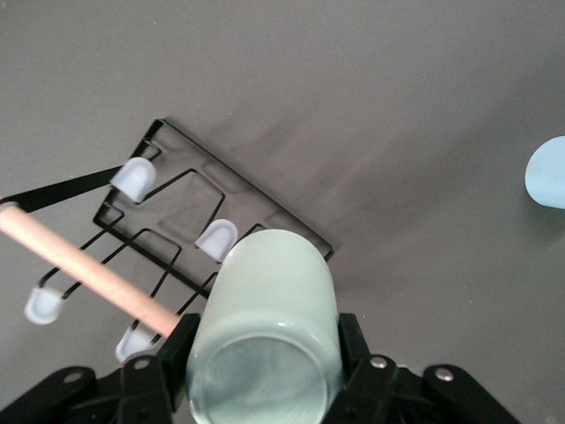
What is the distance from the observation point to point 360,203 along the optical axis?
14.39 inches

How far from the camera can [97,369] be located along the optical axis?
0.40 m

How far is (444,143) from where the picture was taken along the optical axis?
13.91 inches

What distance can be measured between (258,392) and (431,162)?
30.8 centimetres

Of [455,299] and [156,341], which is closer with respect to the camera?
[156,341]

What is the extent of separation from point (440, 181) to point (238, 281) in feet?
0.95

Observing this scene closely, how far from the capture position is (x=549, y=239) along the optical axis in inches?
15.06

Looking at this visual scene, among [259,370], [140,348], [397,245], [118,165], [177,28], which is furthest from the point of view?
[397,245]

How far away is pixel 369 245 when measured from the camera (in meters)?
0.38

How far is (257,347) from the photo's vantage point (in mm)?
121

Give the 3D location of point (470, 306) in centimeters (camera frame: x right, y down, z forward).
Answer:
(21.8, 10.9, 39.9)

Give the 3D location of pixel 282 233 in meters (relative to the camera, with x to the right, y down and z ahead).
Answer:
(-0.001, 0.012, 0.200)

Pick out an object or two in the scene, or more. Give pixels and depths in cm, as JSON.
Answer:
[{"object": "cup", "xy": [264, 328], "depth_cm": 12.1}]

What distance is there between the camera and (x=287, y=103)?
33.9cm

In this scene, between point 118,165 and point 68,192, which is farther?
point 118,165

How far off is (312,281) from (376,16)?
0.28 meters

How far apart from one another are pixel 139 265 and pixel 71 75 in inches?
7.93

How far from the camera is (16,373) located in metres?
0.40
